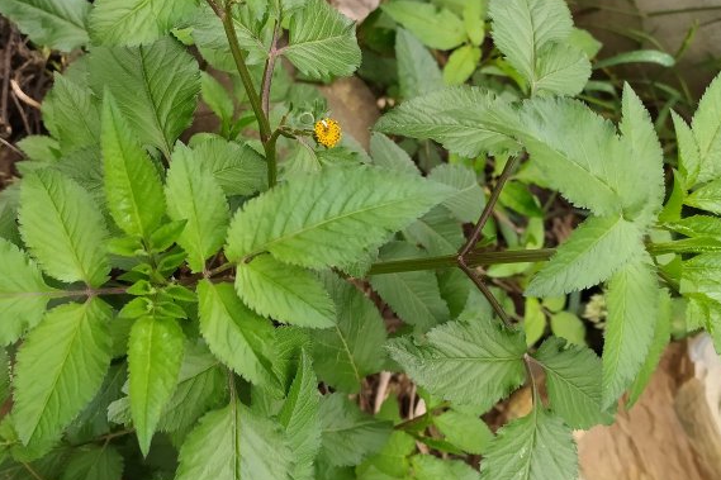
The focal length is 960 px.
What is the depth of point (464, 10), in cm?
50.9
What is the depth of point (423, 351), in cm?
32.1
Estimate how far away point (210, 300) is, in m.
0.28
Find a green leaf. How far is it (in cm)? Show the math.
Position in the image: (330, 217)
Edge pixels: (228, 240), (441, 189)
Apparent size = sqrt((441 - 228)**2 + (240 - 189)**2) = 219 px
Physical size ~ 6.2 cm
Distance from the camera = focal length * physical size / apparent size = 960 * 6.2 / 219 = 27.2 cm
